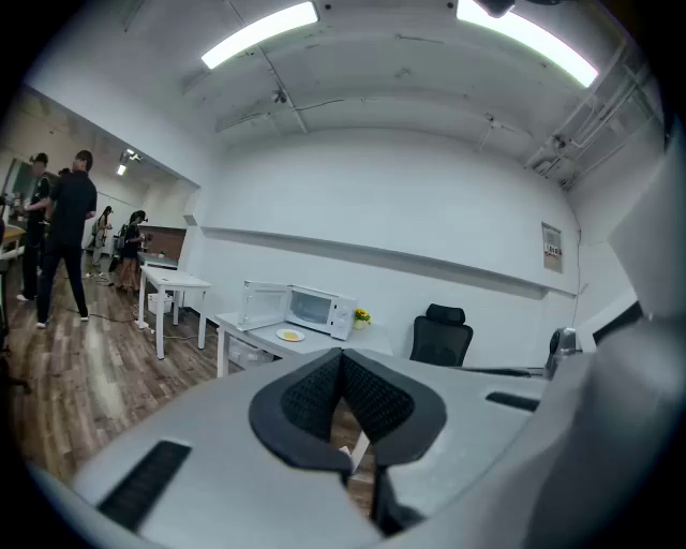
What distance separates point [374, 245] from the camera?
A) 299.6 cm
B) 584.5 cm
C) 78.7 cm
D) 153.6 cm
D
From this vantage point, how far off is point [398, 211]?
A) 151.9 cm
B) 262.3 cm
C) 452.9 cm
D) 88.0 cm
A
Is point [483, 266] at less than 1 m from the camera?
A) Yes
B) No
B
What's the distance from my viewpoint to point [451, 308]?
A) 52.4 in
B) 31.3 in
A
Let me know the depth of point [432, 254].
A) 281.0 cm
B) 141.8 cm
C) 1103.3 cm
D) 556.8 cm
B
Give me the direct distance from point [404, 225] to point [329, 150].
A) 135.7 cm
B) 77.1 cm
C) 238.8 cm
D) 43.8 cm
A
